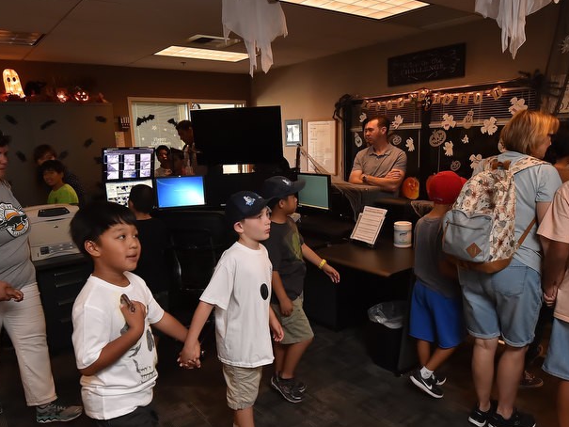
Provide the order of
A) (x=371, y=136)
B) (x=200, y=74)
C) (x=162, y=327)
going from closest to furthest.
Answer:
(x=162, y=327)
(x=371, y=136)
(x=200, y=74)

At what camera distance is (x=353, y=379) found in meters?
2.66

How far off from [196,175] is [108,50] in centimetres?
206

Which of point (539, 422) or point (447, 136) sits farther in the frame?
point (447, 136)

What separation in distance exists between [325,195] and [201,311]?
6.63ft

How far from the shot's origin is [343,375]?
271 centimetres

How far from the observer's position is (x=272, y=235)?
2255 millimetres

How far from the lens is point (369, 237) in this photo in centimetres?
309

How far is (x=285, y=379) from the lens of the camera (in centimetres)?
254

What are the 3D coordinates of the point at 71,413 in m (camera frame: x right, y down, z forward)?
(-1.13, 1.06, 2.33)

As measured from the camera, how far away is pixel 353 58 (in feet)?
19.7

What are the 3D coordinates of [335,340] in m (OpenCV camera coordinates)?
(0.37, 0.92, 3.21)

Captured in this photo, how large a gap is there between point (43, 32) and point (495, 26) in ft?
14.0

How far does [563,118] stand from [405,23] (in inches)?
67.7

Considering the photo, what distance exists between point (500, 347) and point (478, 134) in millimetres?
2547

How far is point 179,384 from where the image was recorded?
2686mm

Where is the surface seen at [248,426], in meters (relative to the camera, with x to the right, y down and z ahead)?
(-0.16, 0.93, 1.91)

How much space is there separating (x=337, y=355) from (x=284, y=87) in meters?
5.03

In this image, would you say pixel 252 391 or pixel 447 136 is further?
pixel 447 136

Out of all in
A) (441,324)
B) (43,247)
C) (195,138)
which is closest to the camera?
(441,324)

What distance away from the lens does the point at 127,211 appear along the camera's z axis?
1509 mm

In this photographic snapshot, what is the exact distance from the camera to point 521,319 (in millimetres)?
1988

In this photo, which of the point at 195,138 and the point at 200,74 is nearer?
the point at 195,138
